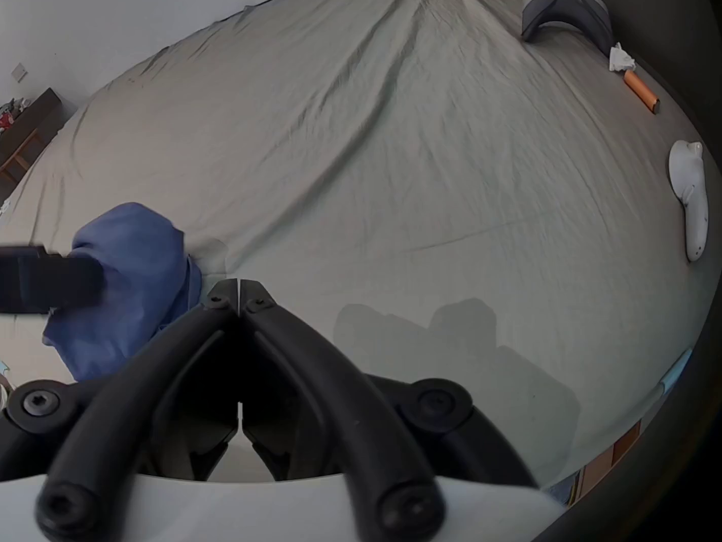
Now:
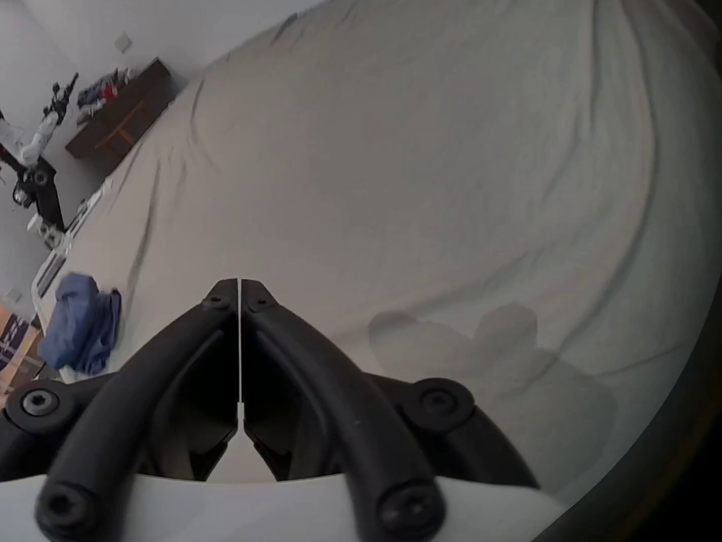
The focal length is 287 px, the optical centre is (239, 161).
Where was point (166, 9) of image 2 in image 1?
[57, 42]
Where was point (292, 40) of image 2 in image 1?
[156, 71]
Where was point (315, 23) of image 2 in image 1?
[176, 55]
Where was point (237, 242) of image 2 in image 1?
[85, 223]
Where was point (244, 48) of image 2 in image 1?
[123, 78]
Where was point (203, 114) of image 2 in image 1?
[81, 138]
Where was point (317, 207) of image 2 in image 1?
[132, 191]
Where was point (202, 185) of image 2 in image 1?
[70, 191]
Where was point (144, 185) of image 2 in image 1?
[32, 200]
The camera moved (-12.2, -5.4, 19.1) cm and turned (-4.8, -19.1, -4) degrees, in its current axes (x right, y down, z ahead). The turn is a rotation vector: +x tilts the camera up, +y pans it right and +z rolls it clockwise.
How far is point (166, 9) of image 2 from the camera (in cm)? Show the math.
Match in image 1: (57, 42)
Lens distortion: too large to triangulate
Depth ~ 149.4 cm
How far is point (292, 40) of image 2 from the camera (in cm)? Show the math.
Match in image 1: (156, 71)
Lens distortion: too large to triangulate
Depth ~ 95.9 cm
